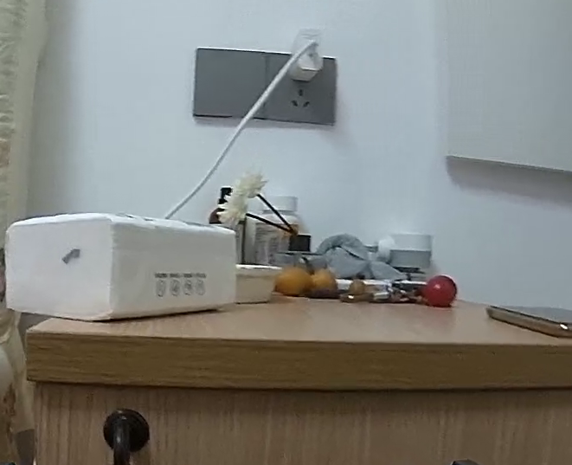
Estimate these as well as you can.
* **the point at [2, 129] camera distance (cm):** 60
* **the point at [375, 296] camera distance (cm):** 60
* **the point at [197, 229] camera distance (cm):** 41
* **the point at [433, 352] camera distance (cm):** 32
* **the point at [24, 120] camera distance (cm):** 65
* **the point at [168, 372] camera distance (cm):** 30
